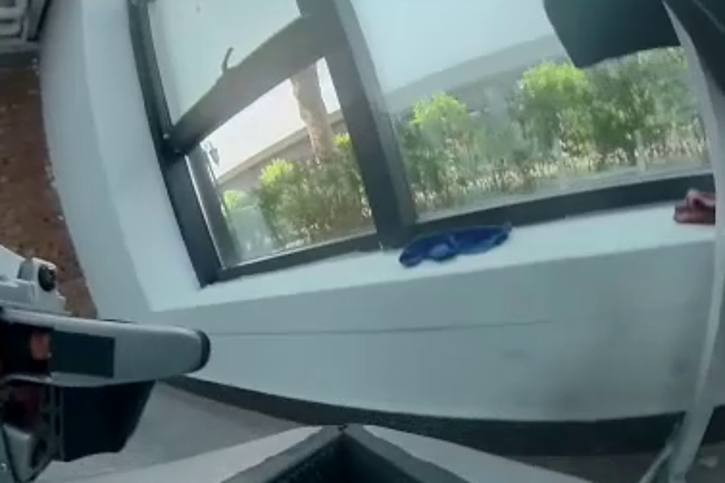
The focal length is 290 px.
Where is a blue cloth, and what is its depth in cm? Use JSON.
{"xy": [437, 247], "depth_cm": 53.7}
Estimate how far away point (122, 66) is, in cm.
93.2
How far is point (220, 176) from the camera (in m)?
1.115
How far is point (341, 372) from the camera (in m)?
0.619
